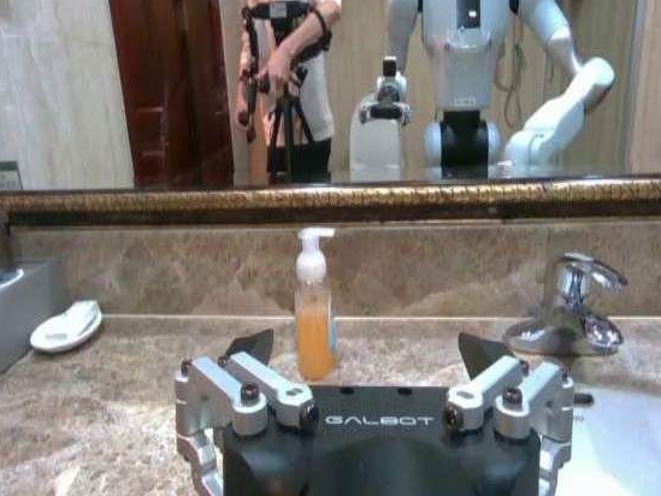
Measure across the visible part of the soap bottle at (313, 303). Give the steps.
Actual span ≈ 4.7 cm
Edges: (295, 303), (330, 303)
Apparent span = 330 - 295 = 35 px
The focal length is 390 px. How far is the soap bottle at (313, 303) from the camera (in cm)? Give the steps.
Depth = focal length × actual span / apparent span = 390 × 4.7 / 35 = 52.4 cm
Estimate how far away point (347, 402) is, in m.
0.13
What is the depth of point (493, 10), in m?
1.16
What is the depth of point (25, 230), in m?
0.66
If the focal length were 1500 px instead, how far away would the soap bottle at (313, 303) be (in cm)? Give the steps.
Depth = focal length × actual span / apparent span = 1500 × 4.7 / 35 = 201.4 cm
